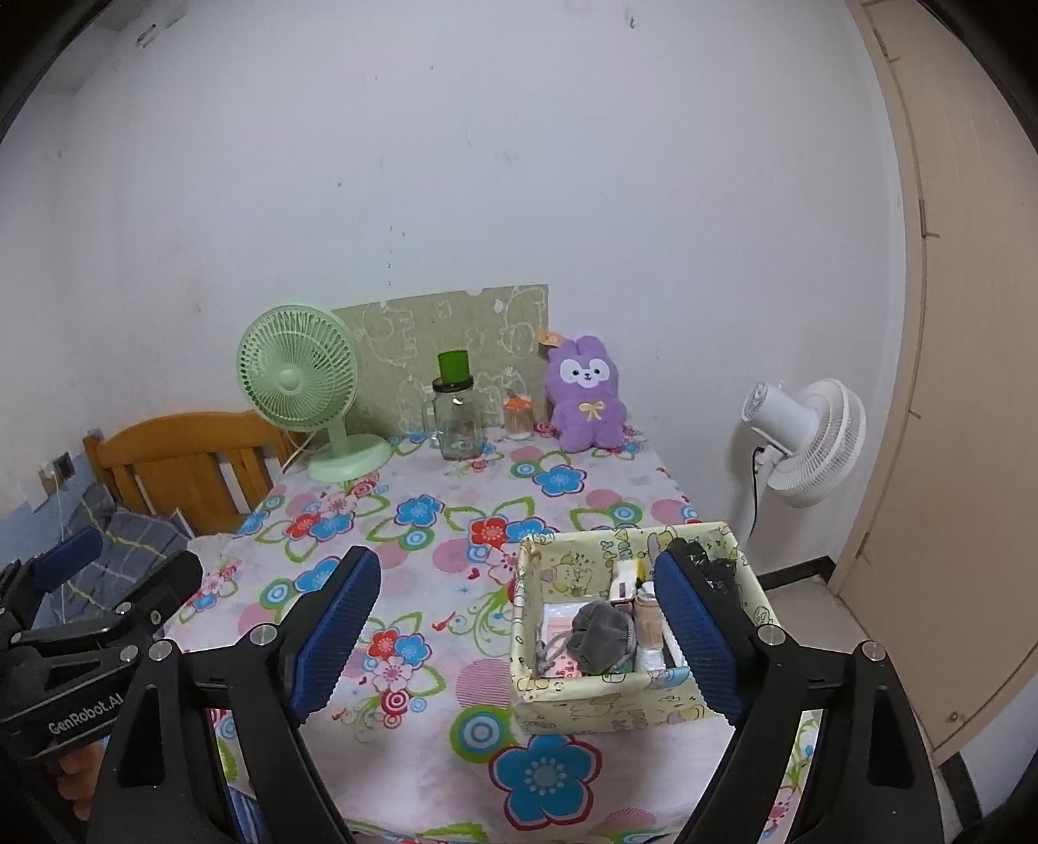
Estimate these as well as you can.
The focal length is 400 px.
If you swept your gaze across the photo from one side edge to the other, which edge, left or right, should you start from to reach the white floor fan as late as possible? left
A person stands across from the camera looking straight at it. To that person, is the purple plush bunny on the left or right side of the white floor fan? right
